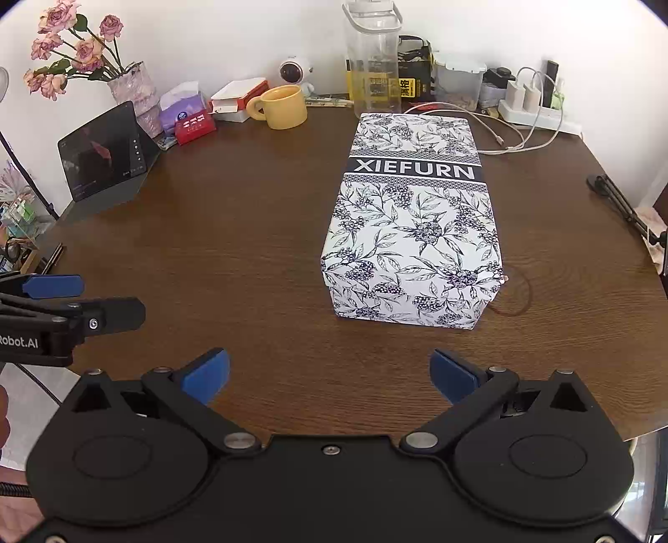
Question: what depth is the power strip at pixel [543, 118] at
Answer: About 51.0 cm from the camera.

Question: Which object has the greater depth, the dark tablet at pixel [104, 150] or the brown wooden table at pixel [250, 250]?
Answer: It would be the dark tablet.

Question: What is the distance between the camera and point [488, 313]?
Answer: About 32.4 cm from the camera.

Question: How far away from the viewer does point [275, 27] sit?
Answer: Looks like 58.8 cm.

